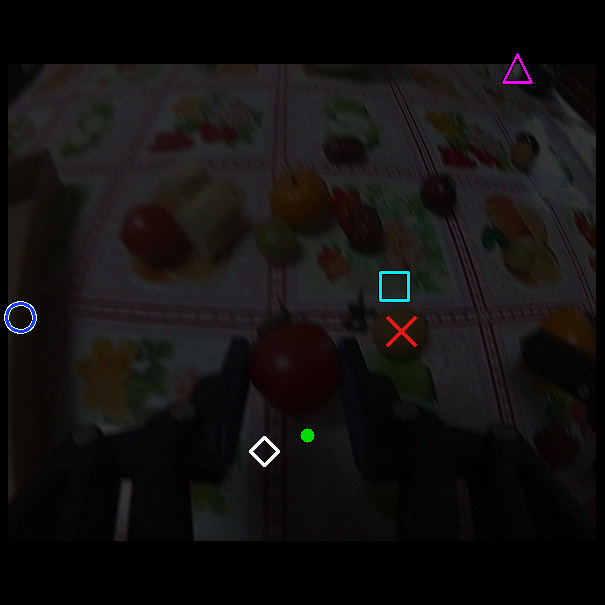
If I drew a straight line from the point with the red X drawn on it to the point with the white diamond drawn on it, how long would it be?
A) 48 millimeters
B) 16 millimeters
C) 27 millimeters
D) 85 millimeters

D

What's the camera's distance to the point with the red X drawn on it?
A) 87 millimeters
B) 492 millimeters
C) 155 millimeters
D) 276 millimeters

C

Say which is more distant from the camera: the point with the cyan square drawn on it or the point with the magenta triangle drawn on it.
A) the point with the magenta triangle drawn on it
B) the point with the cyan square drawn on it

A

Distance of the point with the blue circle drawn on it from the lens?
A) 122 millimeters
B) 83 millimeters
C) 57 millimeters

A

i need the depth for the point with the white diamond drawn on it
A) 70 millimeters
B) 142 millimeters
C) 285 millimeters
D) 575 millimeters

B

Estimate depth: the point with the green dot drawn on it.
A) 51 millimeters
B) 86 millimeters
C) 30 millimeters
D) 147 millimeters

D

